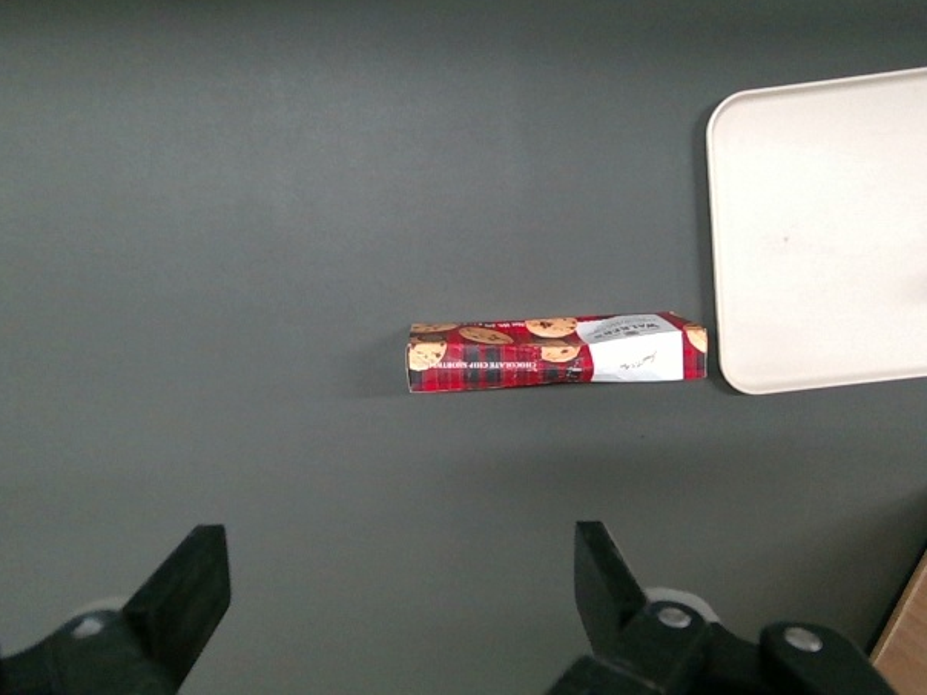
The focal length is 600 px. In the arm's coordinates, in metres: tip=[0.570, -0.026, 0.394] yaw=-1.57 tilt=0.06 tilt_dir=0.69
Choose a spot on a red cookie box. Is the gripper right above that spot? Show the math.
Red cookie box: at (614, 349)
Spot straight below the gripper: (437, 354)
Error right in the picture ≈ 0.137 m
Error up in the picture ≈ 0.003 m
Picture right, in the arm's axes = (cos(yaw), sin(yaw)) = (cos(-1.57), sin(-1.57)) = (0.001, -1.000)
Picture up, in the arm's axes = (-sin(yaw), cos(yaw)) = (1.000, 0.001)
Move = error right × picture right + error up × picture up = 0.137 × (0.001, -1.000) + 0.003 × (1.000, 0.001) = (0.003, -0.137) m
New position = tip + move = (0.570, -0.026) + (0.003, -0.137) = (0.573, -0.163) m
Length of the move = √(0.003² + (-0.137)²) = 0.137 m
Lined up (within 0.02 m)? 0.137 ≥ 0.02, so no
